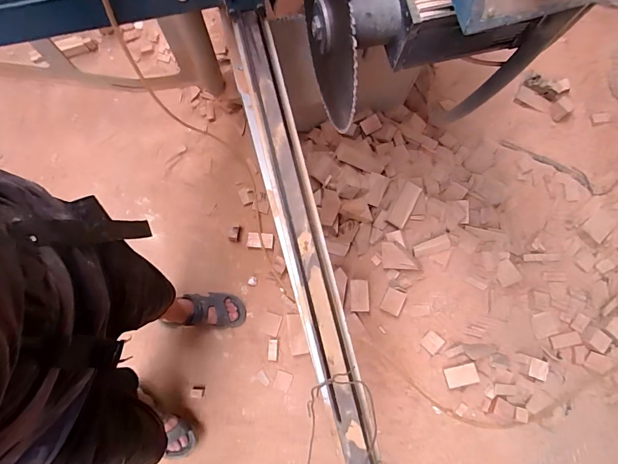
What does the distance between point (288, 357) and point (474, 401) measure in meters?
0.586

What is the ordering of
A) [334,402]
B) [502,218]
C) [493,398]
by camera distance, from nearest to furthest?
[334,402]
[493,398]
[502,218]

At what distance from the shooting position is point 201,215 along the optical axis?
1.349 m

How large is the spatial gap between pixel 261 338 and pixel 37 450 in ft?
2.682

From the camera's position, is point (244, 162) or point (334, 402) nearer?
point (334, 402)

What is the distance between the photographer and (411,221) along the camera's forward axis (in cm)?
120.3

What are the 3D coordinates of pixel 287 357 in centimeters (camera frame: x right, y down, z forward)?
(-7.0, 40.3, 122.4)

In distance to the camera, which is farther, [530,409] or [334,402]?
[530,409]

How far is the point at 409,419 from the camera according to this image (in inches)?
45.75

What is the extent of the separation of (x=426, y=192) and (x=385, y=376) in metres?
0.601

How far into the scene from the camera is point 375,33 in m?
0.616

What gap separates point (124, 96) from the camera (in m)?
1.407

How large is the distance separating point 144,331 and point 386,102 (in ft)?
3.529

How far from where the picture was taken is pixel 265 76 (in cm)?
64.1

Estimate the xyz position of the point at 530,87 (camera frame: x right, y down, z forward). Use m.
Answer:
(0.827, -0.541, 1.422)

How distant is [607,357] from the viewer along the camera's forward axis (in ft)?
3.949

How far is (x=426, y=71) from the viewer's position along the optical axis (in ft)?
4.112

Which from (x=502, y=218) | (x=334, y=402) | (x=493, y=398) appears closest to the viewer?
(x=334, y=402)

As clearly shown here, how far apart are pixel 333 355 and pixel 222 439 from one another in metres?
0.892

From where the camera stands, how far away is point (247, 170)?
1339 mm

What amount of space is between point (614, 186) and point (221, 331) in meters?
1.460

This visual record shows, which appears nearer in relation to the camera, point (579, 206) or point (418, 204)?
point (418, 204)

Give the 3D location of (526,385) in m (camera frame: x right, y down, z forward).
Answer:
(0.671, 0.474, 1.172)
